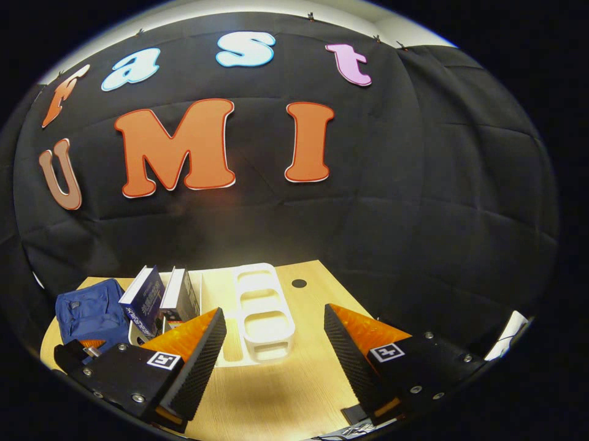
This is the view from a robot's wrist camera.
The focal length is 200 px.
Seen from the camera, of the spot at (321, 348) and the spot at (380, 293) the further one is the spot at (380, 293).
The spot at (312, 258) sits eight hundred forty-two millimetres from the camera.
The estimated distance from the spot at (321, 348) to the spot at (175, 114) is eight hundred twenty millimetres.
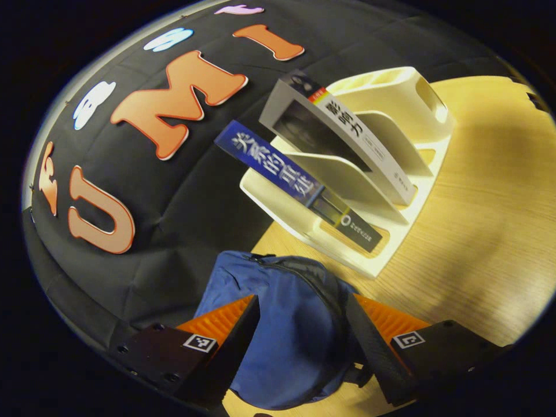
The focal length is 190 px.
Seen from the camera, of the spot at (377, 321) and the spot at (291, 310) the further one is the spot at (291, 310).
The spot at (189, 210) sits five hundred twenty-eight millimetres from the camera.
The estimated distance from the spot at (436, 162) to the spot at (189, 210) is six hundred seventeen millimetres.
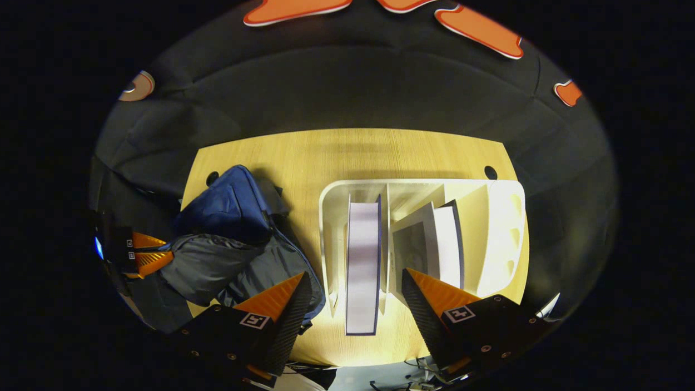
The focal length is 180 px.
Seen from the camera, of the spot at (418, 272) and the spot at (297, 151) the further one is the spot at (297, 151).
The spot at (332, 92) sits two hundred ninety-seven millimetres from the camera.
The estimated distance from the spot at (200, 162) to the spot at (418, 272) is six hundred thirty-six millimetres.
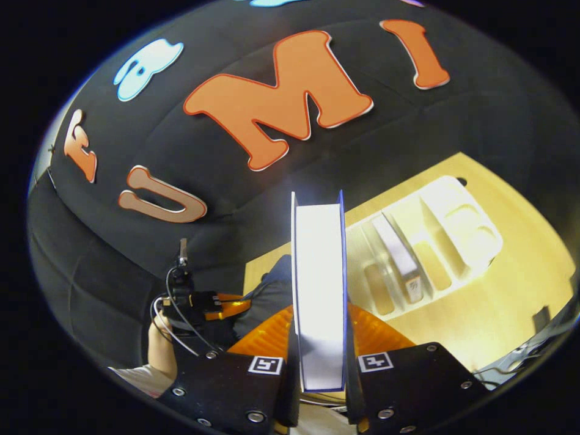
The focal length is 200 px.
Seen from the camera, of the spot at (375, 248) and the spot at (274, 88) the further one is the spot at (375, 248).
The spot at (253, 117) sits three hundred eighty-one millimetres from the camera.
The estimated distance from the spot at (375, 248) to the spot at (242, 301) is three hundred eighty-six millimetres.
